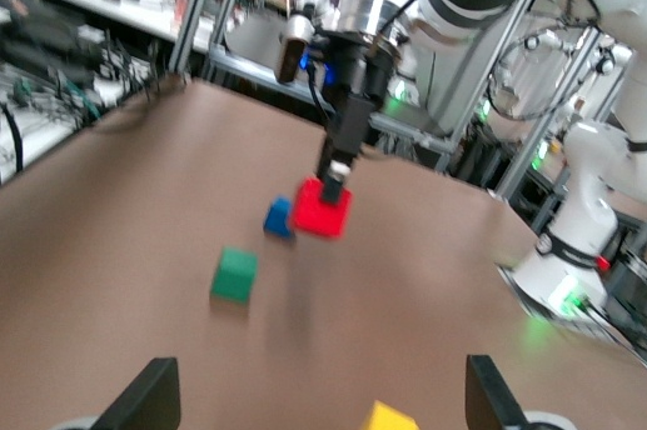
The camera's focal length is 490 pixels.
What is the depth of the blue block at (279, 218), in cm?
87.4
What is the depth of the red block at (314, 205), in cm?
56.1
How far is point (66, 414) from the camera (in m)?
0.425
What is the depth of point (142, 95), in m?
1.197
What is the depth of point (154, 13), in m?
2.198
